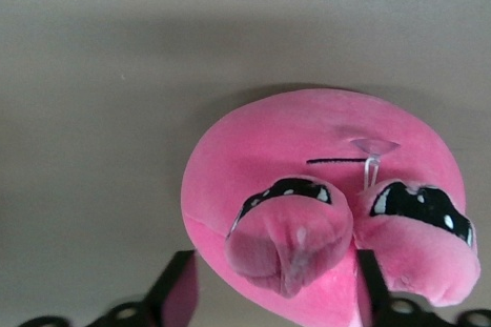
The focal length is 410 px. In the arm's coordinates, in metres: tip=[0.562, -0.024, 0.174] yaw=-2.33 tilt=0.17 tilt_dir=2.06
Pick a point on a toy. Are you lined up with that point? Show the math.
Toy: at (315, 191)
Going straight down, the gripper lands at: (275, 267)
Gap right in the image ≈ 0.016 m
Gap up in the image ≈ 0.025 m
Image right, in the arm's axes = (cos(yaw), sin(yaw)) = (cos(-2.33), sin(-2.33)) = (-0.688, -0.725)
Image up, in the arm's axes = (-sin(yaw), cos(yaw)) = (0.725, -0.688)
Move = gap right * image right + gap up * image up = 0.016 * (-0.688, -0.725) + 0.025 * (0.725, -0.688) = (0.007, -0.029) m
New position = tip + move = (0.562, -0.024) + (0.007, -0.029) = (0.569, -0.053) m
Length of the move = sqrt(0.007^2 + (-0.029)^2) = 0.030 m
Lined up (within 0.02 m)? 0.030 >= 0.02, so no
